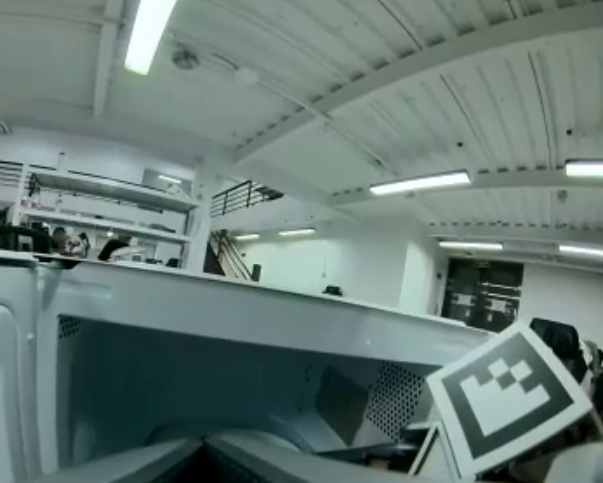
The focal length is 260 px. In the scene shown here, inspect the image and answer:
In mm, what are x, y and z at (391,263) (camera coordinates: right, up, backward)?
(1693, -364, -5181)

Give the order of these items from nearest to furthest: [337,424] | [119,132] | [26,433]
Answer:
[26,433] < [337,424] < [119,132]

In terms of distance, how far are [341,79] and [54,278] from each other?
2.827 metres

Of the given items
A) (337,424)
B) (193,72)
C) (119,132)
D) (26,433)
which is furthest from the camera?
(119,132)

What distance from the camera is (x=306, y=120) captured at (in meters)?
2.870

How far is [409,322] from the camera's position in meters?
0.190

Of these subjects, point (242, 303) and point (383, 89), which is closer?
point (242, 303)

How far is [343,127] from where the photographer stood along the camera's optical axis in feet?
10.295

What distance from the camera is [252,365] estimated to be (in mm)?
398

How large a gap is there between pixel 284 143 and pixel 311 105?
893mm

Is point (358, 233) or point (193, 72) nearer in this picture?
point (193, 72)

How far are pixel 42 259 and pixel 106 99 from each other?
3.463m

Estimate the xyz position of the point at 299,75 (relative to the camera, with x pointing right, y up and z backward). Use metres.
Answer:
(0.067, 1.524, -2.419)

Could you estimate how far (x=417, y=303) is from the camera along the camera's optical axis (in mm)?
5448

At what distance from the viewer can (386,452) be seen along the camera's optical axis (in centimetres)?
13.5

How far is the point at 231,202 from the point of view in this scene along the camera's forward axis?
211.01 inches

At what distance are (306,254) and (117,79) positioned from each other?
14.786 ft

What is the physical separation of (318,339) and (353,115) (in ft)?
10.342

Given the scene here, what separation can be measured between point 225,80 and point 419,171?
2.796 m

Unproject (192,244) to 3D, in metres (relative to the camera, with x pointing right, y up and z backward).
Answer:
(-1.365, 0.005, -3.187)

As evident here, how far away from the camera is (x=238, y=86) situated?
252.0cm

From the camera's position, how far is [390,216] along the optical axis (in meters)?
5.300

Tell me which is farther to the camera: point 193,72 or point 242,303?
point 193,72
